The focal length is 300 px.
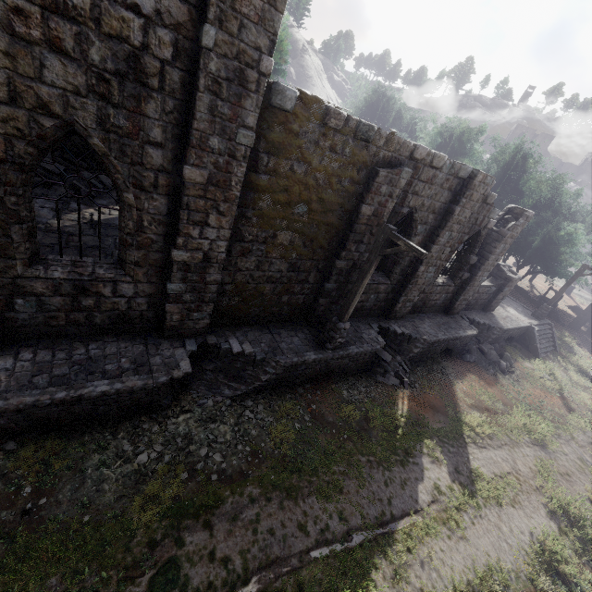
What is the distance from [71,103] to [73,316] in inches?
187

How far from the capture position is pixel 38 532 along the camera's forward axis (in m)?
5.30

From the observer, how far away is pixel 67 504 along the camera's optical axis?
5746 millimetres

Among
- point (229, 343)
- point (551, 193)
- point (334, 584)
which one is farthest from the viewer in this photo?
point (551, 193)

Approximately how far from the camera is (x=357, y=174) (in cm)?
874

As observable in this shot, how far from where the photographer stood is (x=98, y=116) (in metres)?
5.28

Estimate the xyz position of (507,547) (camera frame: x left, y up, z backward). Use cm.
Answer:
(-591, -703, -828)

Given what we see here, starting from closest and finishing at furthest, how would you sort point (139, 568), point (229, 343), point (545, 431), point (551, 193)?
point (139, 568)
point (229, 343)
point (545, 431)
point (551, 193)

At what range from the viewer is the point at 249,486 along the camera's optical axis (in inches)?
284

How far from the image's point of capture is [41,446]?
6.19 m

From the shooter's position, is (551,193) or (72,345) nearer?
(72,345)

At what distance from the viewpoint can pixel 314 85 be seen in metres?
62.3

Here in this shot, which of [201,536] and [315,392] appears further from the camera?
[315,392]

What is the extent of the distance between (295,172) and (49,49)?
5006 millimetres

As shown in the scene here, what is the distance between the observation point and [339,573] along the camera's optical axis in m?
6.10

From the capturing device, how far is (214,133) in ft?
19.9

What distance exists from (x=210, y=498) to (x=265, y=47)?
9402mm

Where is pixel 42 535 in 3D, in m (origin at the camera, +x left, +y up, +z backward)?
(4.54, -4.27, -5.29)

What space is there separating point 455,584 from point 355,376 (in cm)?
636

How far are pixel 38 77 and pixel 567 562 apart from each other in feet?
54.8

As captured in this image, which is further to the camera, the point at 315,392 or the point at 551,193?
the point at 551,193

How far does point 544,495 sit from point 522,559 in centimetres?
334

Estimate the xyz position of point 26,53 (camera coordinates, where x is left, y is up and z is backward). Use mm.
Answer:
(4078, 3672, -4477)
